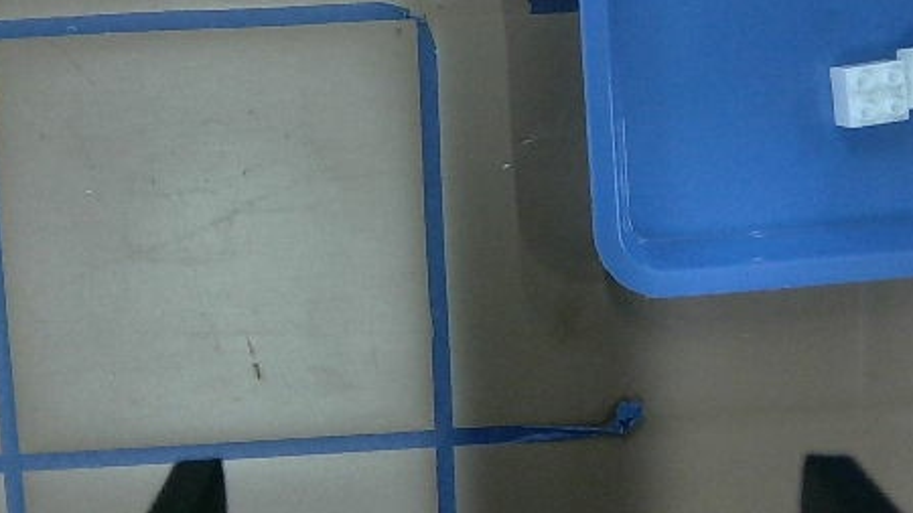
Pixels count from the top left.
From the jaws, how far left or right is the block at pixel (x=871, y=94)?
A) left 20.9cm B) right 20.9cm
B) right 20.9cm
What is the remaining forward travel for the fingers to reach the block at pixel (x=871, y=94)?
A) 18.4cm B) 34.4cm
B) 34.4cm
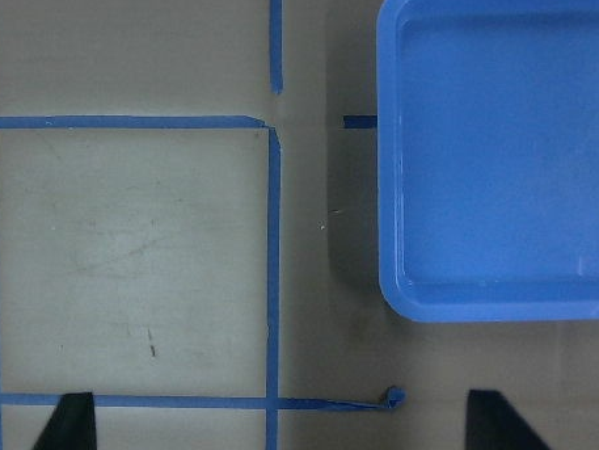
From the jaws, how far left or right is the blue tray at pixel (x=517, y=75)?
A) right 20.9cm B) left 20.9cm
A) right 20.9cm
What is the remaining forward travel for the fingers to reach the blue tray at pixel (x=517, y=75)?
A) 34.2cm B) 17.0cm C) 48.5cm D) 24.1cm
A) 34.2cm
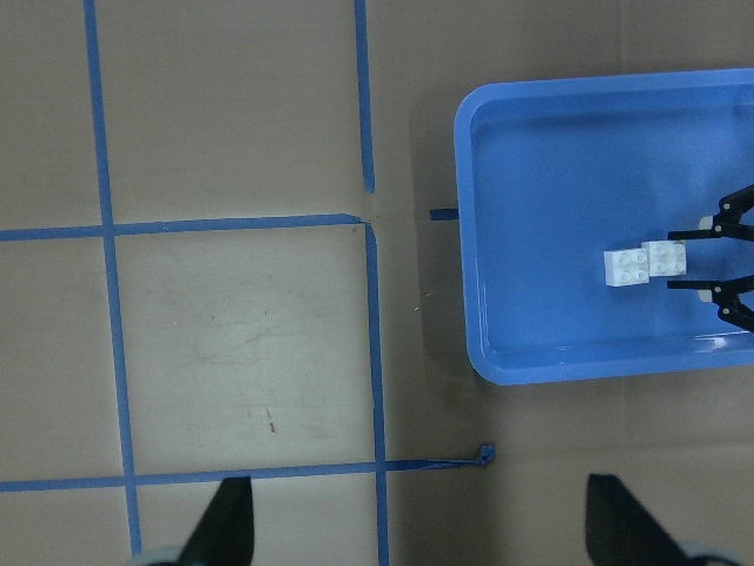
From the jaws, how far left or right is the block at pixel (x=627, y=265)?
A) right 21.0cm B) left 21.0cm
A) right 21.0cm
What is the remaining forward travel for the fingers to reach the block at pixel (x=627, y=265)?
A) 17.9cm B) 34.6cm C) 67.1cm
B) 34.6cm
